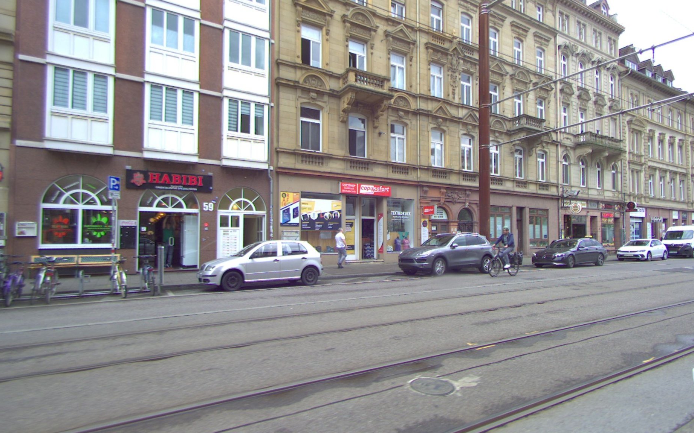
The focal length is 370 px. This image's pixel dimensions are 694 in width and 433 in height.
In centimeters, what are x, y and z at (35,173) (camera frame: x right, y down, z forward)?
(-1032, -138, 1241)

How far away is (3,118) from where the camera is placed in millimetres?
12080

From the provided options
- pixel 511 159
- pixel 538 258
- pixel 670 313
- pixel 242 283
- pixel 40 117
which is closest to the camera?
pixel 670 313

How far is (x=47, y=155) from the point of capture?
1258cm

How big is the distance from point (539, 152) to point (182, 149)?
24513 mm

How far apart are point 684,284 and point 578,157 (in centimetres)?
2313

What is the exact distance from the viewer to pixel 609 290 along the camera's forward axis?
9.22m

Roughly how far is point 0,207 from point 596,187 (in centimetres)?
3688

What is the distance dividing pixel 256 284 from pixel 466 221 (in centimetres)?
1553

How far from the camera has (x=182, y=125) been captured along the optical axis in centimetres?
1433

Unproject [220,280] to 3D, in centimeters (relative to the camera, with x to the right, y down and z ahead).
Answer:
(-363, 176, 1064)

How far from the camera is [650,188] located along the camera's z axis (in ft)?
117

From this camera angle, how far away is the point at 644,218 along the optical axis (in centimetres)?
3442

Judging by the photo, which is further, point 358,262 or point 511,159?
point 511,159

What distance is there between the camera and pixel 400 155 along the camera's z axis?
2069 centimetres

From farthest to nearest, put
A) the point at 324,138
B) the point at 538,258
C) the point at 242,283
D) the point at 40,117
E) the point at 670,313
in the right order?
1. the point at 538,258
2. the point at 324,138
3. the point at 40,117
4. the point at 242,283
5. the point at 670,313

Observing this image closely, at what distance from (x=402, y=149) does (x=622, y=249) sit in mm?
16797

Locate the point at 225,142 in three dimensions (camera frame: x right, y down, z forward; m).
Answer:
(-4.90, -2.88, 15.13)

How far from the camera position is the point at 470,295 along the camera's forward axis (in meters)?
8.42

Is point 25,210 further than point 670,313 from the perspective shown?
Yes

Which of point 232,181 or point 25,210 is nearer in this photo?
point 25,210

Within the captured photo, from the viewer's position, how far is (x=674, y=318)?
6.12 meters

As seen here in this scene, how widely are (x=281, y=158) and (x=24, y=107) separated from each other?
8878 millimetres
